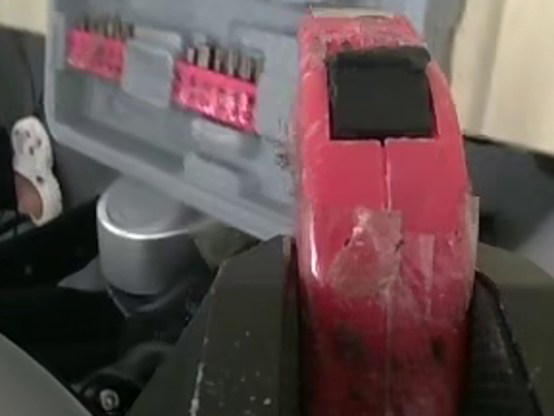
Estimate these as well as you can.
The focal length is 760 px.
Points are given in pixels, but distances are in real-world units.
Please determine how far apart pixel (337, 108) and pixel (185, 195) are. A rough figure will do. My estimate is 0.20 m.
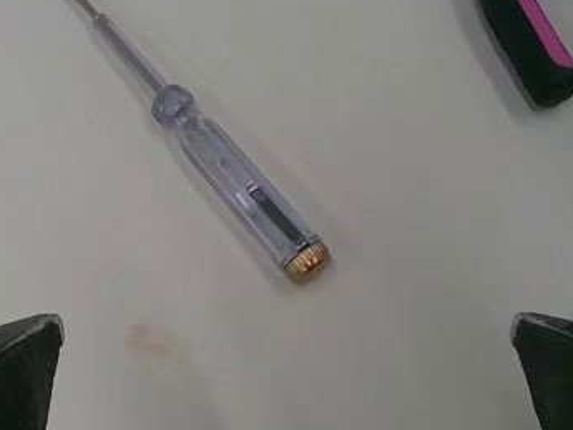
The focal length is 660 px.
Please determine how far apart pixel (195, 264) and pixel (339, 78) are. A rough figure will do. My estimate is 0.07 m.
